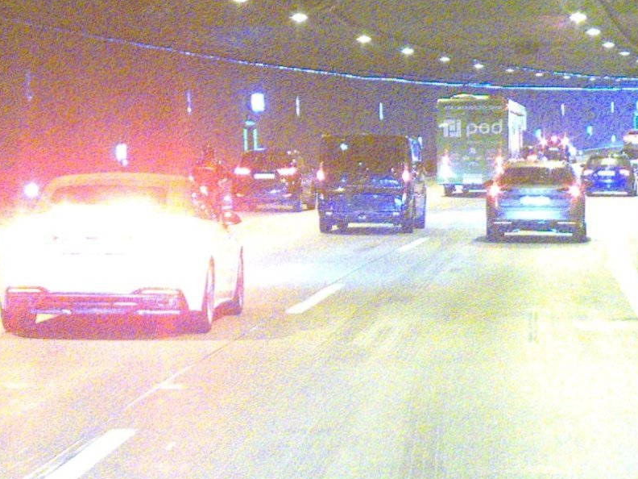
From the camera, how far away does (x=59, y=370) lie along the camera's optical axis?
19.5 meters

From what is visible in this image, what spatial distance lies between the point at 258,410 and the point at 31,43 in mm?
40586

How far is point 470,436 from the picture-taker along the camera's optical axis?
49.8ft

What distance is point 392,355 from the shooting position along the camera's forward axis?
21.5 meters

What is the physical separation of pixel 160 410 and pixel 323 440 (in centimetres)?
194

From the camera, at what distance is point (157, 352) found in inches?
841

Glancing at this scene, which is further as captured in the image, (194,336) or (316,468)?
(194,336)

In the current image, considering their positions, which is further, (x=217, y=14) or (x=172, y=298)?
(x=217, y=14)

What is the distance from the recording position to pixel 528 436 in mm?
15197

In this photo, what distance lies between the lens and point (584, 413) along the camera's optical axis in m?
16.6

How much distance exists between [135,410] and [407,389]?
230 cm

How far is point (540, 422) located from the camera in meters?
16.1

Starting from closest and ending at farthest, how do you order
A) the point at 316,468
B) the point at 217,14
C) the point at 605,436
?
the point at 316,468
the point at 605,436
the point at 217,14

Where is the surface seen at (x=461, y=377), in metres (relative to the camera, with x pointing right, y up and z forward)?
(0.98, -0.95, 19.04)

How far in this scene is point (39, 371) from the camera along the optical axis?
63.8 ft

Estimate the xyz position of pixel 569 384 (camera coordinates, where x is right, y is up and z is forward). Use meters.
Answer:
(1.69, -0.97, 18.63)

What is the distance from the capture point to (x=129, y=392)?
59.1 feet

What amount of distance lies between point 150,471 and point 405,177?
130 feet

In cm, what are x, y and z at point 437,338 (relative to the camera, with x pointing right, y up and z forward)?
(100, -83, 2341)

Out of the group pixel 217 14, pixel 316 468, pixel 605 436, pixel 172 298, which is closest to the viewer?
pixel 316 468

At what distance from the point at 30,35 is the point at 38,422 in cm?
4136

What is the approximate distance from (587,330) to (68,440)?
33.6 feet
